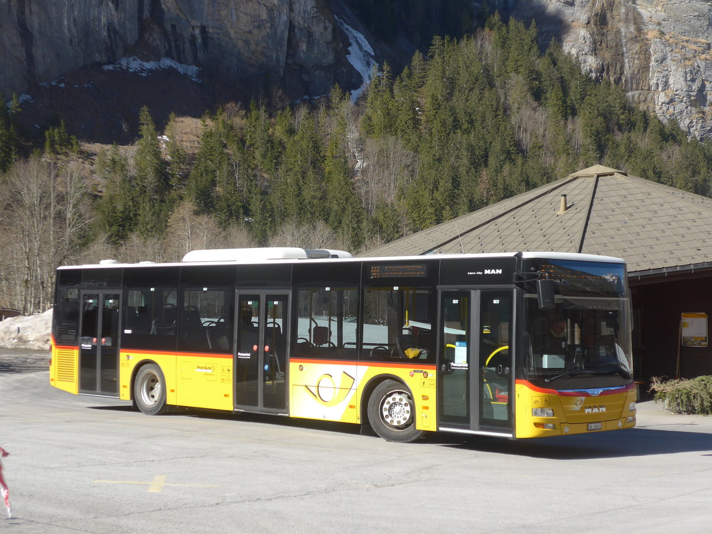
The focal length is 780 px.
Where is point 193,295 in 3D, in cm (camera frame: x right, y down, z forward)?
(-312, 55, 1491)

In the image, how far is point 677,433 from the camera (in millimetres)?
13672

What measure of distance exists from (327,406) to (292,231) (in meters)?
67.4

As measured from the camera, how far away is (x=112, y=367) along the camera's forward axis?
16.1 m

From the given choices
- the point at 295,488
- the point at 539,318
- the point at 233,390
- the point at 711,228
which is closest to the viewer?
the point at 295,488

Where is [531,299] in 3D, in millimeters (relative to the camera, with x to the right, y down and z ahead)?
(2426, 454, 10703)

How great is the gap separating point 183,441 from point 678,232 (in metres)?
13.1

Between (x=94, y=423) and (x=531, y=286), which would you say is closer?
(x=531, y=286)

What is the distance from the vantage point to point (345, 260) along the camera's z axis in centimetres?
1283

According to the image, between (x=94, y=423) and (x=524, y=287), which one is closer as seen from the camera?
(x=524, y=287)

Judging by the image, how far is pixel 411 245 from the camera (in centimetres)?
2403

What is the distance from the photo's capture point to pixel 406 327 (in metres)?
11.9

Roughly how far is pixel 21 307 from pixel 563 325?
56120mm

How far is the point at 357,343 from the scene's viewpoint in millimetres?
12422

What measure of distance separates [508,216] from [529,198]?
1.83 metres

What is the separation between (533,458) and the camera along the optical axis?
436 inches

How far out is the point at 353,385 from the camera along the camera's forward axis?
12.4 meters

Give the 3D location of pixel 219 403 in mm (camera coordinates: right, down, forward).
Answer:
(-2494, 2494, 14156)

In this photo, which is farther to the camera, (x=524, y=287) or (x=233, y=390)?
(x=233, y=390)

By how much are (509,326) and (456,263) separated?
1.34m

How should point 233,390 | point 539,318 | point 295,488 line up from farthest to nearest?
point 233,390 → point 539,318 → point 295,488

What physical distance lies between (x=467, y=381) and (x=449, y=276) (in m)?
1.59

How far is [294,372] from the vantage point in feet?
43.2
